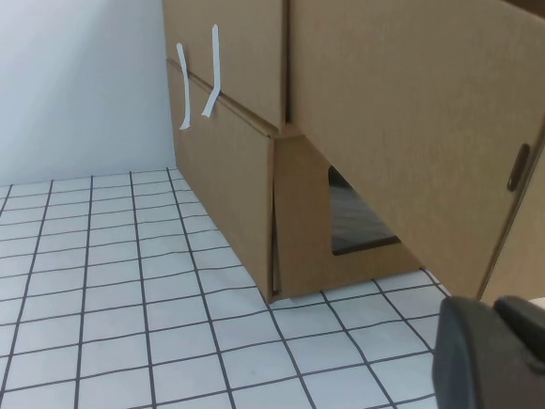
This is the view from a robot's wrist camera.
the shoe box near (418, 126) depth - 25.5 cm
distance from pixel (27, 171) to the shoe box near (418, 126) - 57.0 cm
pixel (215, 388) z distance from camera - 36.8 cm
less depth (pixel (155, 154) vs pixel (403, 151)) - pixel (403, 151)
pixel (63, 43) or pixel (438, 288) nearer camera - pixel (438, 288)
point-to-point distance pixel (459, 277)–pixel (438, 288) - 23.3 cm
